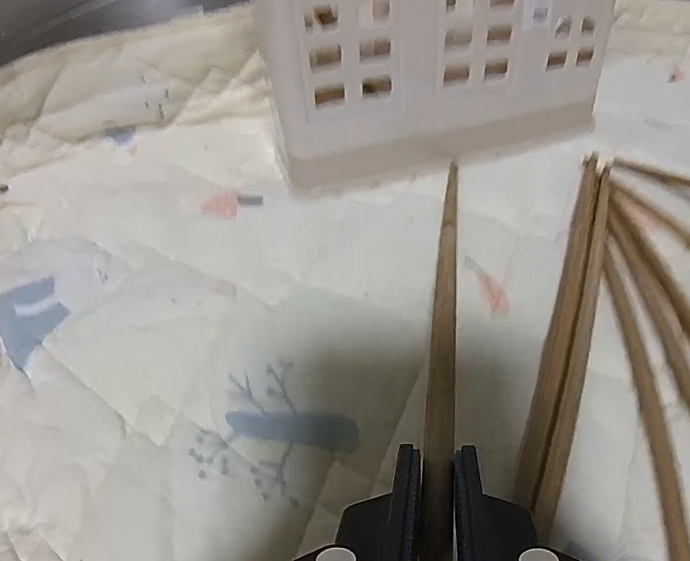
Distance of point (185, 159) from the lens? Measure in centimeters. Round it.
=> 29 cm from the camera.
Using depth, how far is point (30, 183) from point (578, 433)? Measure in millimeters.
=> The distance is about 329 mm.
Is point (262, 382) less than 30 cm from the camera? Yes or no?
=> Yes.
